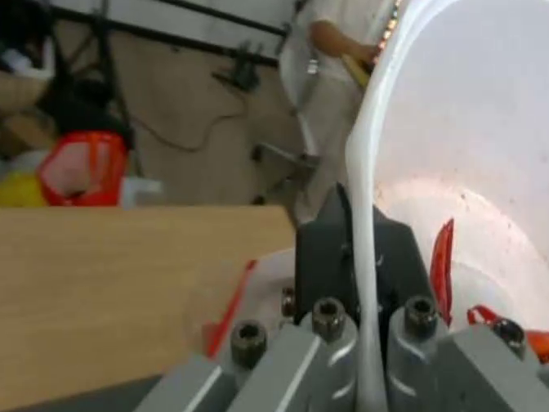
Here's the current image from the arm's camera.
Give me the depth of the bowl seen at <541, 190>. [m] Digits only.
0.216

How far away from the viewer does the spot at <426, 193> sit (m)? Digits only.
0.226

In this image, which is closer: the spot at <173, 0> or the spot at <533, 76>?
spot at <533, 76>

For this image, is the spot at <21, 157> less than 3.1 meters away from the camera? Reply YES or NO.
YES.

